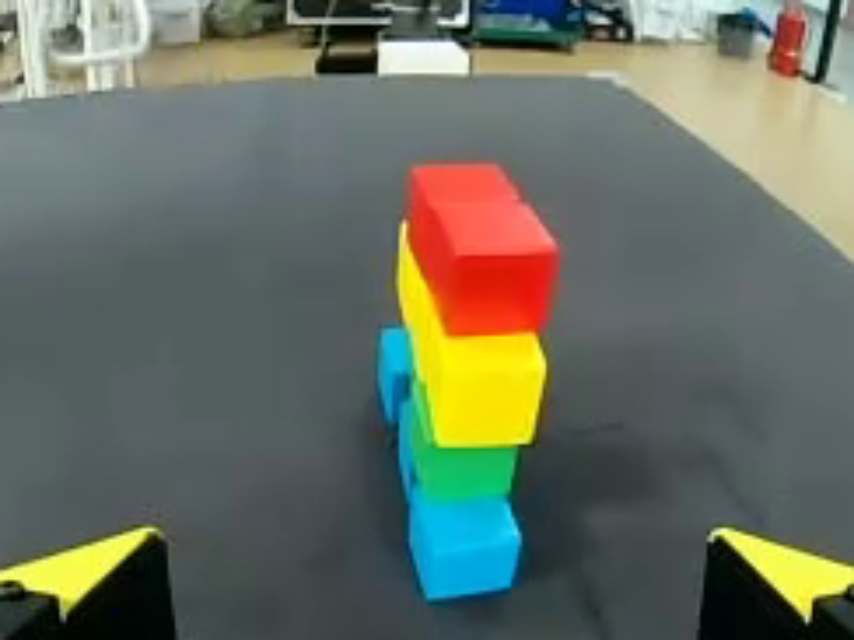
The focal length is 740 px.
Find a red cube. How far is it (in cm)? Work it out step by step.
Position in the image: (484, 253)
Opposite edges: (484, 204), (484, 333)
Span in pixels = 333 - 204 = 129 px
Physical span ≈ 3.9 cm
Distance from the camera = focal length × physical span / span in pixels = 740 × 3.9 / 129 = 22.4 cm
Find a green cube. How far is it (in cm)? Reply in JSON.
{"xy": [453, 473], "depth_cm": 22.8}
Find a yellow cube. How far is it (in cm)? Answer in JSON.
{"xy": [484, 379], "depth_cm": 20.8}
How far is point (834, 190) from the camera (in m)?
2.721
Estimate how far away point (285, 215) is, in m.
0.467
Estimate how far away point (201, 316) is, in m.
0.366
